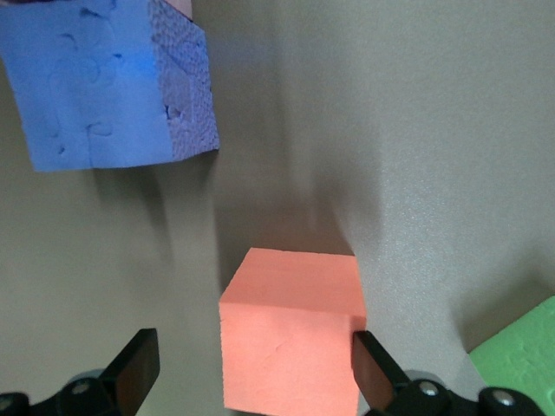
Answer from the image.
end effector tip to the light blue block @ x=108, y=75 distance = 13 cm.
the orange block @ x=291, y=307 fingertip range = 4 cm.
sideways offset of the green block @ x=515, y=360 from fingertips = Right: 13 cm.
wrist frame vert delta from the gripper's centerline to the green block @ x=515, y=360 = Down: 2 cm.
